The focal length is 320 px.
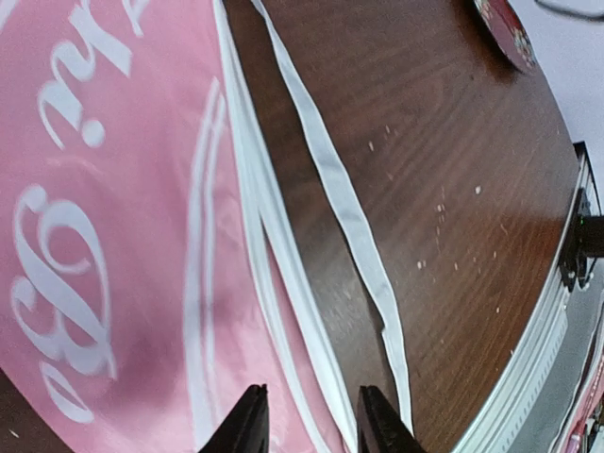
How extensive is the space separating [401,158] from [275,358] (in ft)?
0.515

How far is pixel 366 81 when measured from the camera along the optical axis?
0.206 meters

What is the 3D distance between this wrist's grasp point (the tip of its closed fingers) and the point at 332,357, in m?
0.094

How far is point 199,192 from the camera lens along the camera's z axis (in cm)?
14.1

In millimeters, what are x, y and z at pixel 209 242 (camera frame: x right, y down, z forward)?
(-47, 3, 145)

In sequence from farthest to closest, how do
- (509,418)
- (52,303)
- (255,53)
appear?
(509,418)
(255,53)
(52,303)

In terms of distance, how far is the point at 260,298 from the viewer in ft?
0.528

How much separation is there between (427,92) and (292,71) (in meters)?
0.123

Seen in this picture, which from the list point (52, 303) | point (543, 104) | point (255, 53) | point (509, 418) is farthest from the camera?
point (543, 104)

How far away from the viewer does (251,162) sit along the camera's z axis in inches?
6.37

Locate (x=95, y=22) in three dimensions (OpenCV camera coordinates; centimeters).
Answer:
(-10.5, -10.5, 10.7)

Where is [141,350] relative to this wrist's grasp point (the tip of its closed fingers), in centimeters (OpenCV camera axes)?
(-7.9, 0.0, 3.3)

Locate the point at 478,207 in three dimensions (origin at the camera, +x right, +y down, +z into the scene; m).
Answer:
(0.149, -0.026, 0.256)

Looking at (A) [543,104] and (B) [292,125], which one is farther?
(A) [543,104]

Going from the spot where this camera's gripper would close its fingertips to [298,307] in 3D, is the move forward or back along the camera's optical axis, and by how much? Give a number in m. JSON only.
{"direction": "forward", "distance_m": 0.081}

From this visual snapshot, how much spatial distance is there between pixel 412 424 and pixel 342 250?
0.511ft

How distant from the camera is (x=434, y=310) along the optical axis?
0.225 m

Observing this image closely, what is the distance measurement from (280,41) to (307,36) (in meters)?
0.022

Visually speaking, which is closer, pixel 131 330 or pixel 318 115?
pixel 131 330

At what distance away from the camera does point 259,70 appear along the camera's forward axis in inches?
6.68

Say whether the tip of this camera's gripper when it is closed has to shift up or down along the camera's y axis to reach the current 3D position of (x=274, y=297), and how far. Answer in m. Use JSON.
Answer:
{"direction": "up", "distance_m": 0.020}

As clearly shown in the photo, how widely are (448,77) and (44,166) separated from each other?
12.17 inches

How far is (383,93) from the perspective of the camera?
0.212 meters

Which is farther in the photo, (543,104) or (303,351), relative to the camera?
(543,104)

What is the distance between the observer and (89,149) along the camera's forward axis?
0.118 meters

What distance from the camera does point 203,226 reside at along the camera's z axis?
0.143 m

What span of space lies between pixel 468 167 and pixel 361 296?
0.157m
